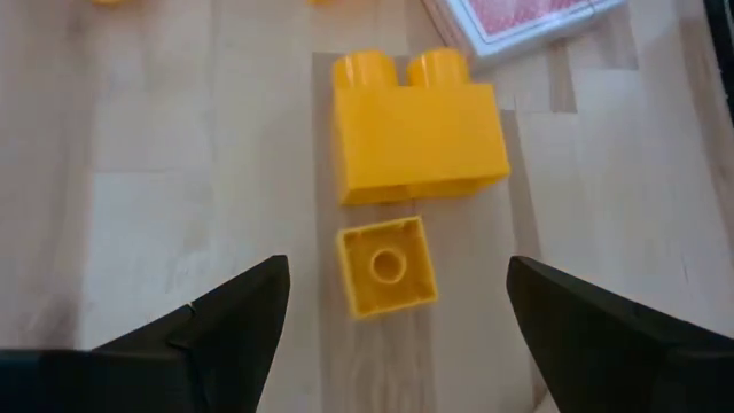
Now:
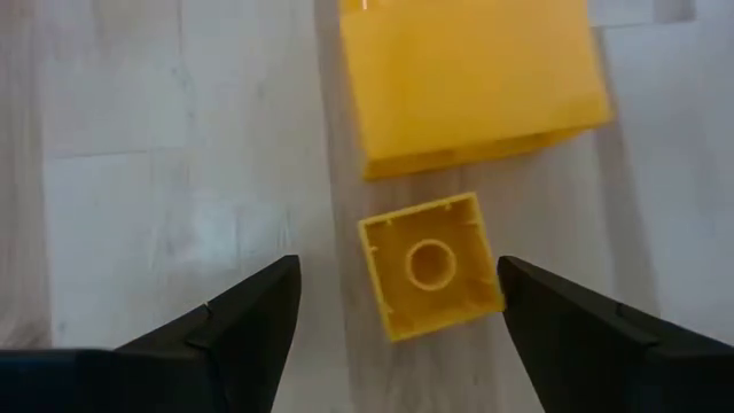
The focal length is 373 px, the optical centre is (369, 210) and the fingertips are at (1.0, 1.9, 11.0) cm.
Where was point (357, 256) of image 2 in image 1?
[333, 260]
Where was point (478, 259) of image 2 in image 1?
[421, 264]
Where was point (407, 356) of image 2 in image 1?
[366, 334]
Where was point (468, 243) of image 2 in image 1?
[415, 252]
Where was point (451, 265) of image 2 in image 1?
[402, 267]
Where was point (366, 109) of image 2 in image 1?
[349, 155]
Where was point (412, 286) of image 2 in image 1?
[374, 280]
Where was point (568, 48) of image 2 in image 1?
[483, 126]
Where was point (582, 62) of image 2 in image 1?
[492, 136]
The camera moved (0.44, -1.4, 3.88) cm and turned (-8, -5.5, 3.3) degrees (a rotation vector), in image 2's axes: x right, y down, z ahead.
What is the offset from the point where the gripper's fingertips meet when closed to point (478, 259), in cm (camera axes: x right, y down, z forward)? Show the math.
Match in image 1: (421, 264)
Lens distortion: small
With the camera's turn undone = (421, 264) rotated by (8, 5.5, -3.3) degrees = (459, 208)
Parallax in y = 208 − 259 = -51 px
Pixels from centre = 208 − 210 = -2 px
Depth = (focal length × move down − pixels from centre × move ahead) ÷ parallax = (373 × (-1.4) − (-2) × 3.88) ÷ (-51) = (-522.2 − (-7.76)) ÷ (-51) = -514.44 ÷ (-51) = 10.1 cm
Right of the camera = (x − centre x) × depth ÷ focal length = (478 − 369) × 10.1 ÷ 373 = 3.0 cm
Down from the camera = (y − centre y) × depth ÷ focal length = (259 − 210) × 10.1 ÷ 373 = 1.3 cm
From the fingertips = (right, down, depth) − fingertips = (3.0, 1.3, 10.1) − (1.0, 1.9, 11.0) = (2.0, -0.6, -0.9) cm
Between the fingers? yes
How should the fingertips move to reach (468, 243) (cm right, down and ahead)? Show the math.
Match in image 1: (415, 252)
Lens distortion: small
With the camera's turn undone = (415, 252) rotated by (8, 5.5, -3.3) degrees = (452, 196)
Parallax in y = 196 − 243 = -47 px
Pixels from centre = 196 − 210 = -14 px
Depth = (focal length × move down − pixels from centre × move ahead) ÷ parallax = (373 × (-1.4) − (-14) × 3.88) ÷ (-47) = (-522.2 − (-54.32)) ÷ (-47) = -467.88 ÷ (-47) = 10.0 cm
Right of the camera = (x − centre x) × depth ÷ focal length = (468 − 369) × 10.0 ÷ 373 = 2.7 cm
Down from the camera = (y − centre y) × depth ÷ focal length = (243 − 210) × 10.0 ÷ 373 = 0.9 cm
From the fingertips = (right, down, depth) − fingertips = (2.7, 0.9, 10.0) − (1.0, 1.9, 11.0) = (1.7, -1.0, -1.0) cm
Between the fingers? maybe
